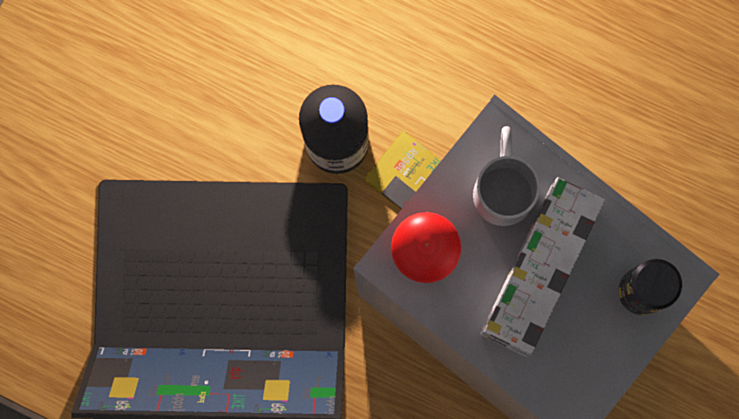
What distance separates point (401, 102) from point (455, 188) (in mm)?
582

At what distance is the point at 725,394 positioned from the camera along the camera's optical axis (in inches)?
112.47

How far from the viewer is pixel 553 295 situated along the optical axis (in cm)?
222.9

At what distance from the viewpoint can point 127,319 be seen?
2859mm

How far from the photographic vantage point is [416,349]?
286.5cm

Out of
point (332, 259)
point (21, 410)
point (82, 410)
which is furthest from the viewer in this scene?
point (21, 410)

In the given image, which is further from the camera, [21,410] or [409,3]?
[21,410]

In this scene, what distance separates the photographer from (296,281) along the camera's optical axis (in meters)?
2.862

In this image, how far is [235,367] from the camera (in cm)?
279.5

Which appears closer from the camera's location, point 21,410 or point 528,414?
point 528,414

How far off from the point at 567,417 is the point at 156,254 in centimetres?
77.5

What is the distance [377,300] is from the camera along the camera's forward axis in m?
2.590

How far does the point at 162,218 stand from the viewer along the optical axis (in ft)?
9.426

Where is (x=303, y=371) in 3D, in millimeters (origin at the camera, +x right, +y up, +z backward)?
(-87, -215, -2784)

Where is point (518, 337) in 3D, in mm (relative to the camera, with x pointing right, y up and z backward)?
(158, -135, -2225)

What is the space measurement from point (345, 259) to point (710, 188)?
51.1 centimetres

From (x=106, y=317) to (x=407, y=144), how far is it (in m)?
0.473
